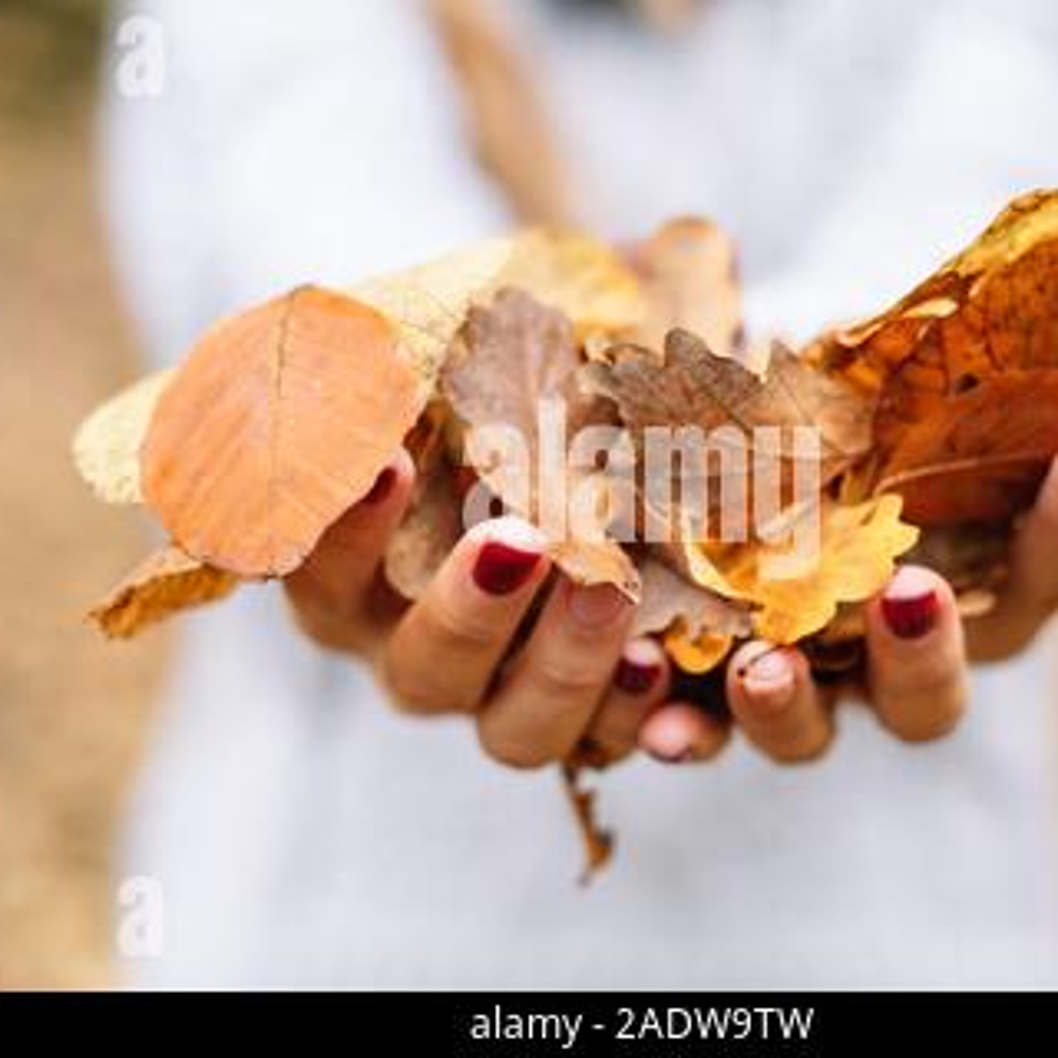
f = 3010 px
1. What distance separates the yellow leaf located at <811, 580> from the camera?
~56.4 cm
